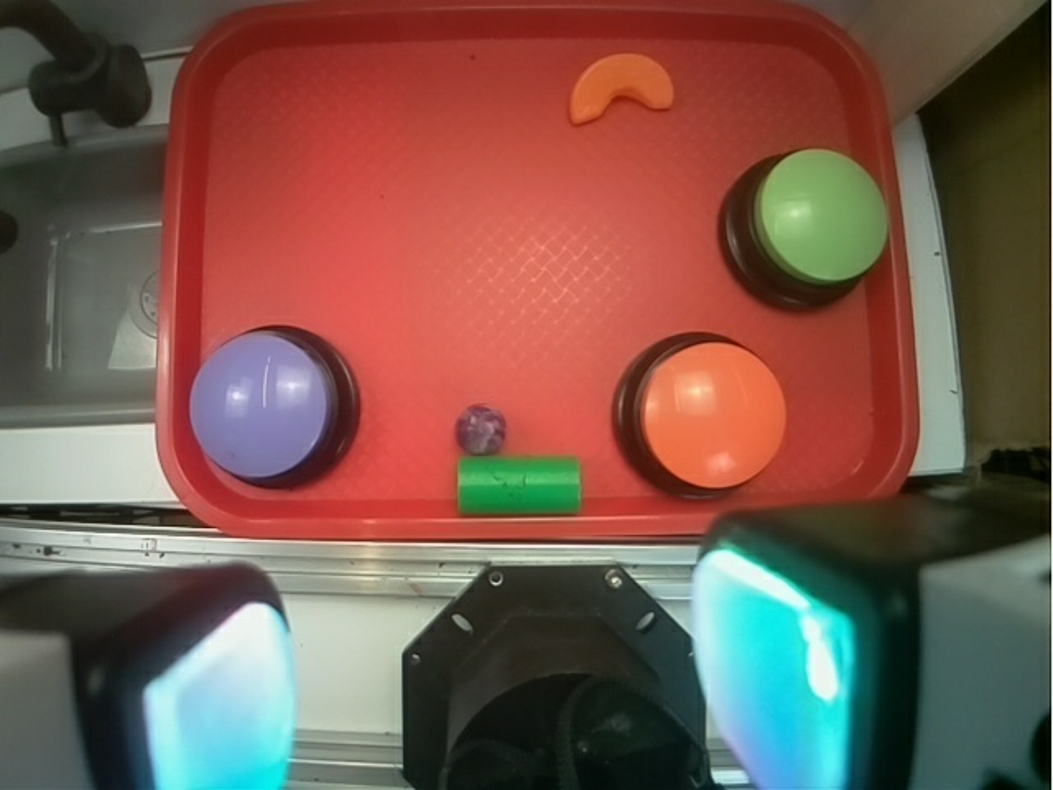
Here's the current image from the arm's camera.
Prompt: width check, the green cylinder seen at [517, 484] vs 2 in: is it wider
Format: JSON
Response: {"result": false}

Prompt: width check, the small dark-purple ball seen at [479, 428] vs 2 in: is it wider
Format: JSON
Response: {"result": false}

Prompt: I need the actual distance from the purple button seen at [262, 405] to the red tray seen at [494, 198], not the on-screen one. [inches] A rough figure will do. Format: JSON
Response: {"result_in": 6}

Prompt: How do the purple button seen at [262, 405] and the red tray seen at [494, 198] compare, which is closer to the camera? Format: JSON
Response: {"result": "purple button"}

